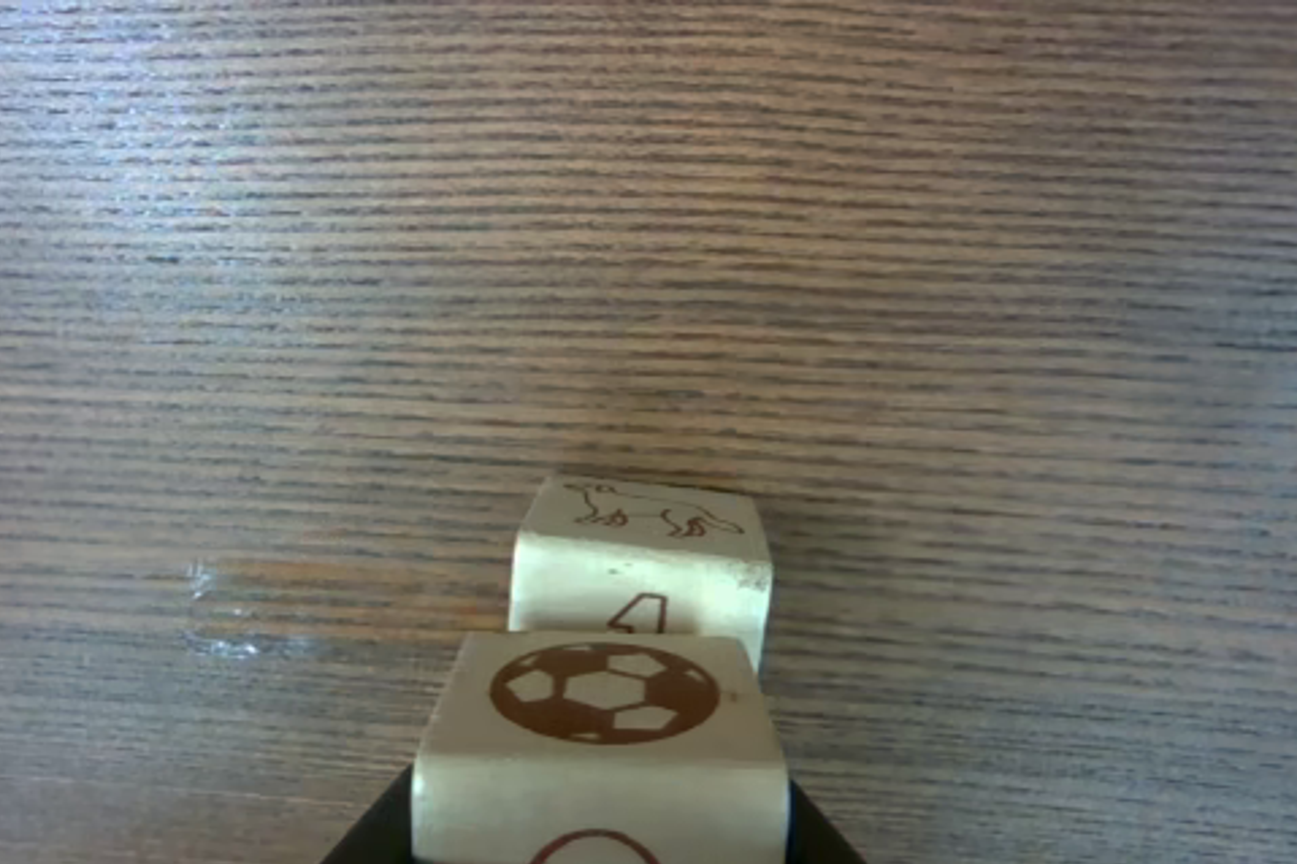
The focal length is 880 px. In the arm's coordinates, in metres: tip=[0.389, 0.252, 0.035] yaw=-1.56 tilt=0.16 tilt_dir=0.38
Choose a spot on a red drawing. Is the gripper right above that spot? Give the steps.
Red drawing: pixel (616, 505)
Where the gripper would land: (616, 628)
Gap right in the image ≈ 0.000 m
Gap up in the image ≈ 0.025 m
Image right, in the arm's axes = (cos(yaw), sin(yaw)) = (cos(-1.56), sin(-1.56)) = (0.011, -1.000)
Image up, in the arm's axes = (-sin(yaw), cos(yaw)) = (1.000, 0.011)
Move = gap right × image right + gap up × image up = 0.000 × (0.011, -1.000) + 0.025 × (1.000, 0.011) = (0.025, 0.000) m
Goal = tip + move = (0.389, 0.252) + (0.025, 0.000) = (0.414, 0.252) m
Length of the move = √(0.025² + 0.000²) = 0.025 m
Lined up (within 0.02 m)? 0.025 ≥ 0.02, so no
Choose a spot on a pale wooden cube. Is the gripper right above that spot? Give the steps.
Pale wooden cube: pixel (597, 767)
Where the gripper would land: (616, 628)
Gap right in the image ≈ 0.001 m
Gap up in the image ≈ 0.017 m (measured in the arm's xy plane; from this camera angle, the point appears below the landing spot)
Image right, in the arm's axes = (cos(yaw), sin(yaw)) = (cos(-1.56), sin(-1.56)) = (0.011, -1.000)
Image up, in the arm's axes = (-sin(yaw), cos(yaw)) = (1.000, 0.011)
Move = gap right × image right + gap up × image up = 0.001 × (0.011, -1.000) + 0.017 × (1.000, 0.011) = (0.017, -0.001) m
Goal = tip + move = (0.389, 0.252) + (0.017, -0.001) = (0.406, 0.251) m
Length of the move = √(0.017² + (-0.001)²) = 0.017 m
Lined up (within 0.02 m)? 0.017 < 0.02, so yes
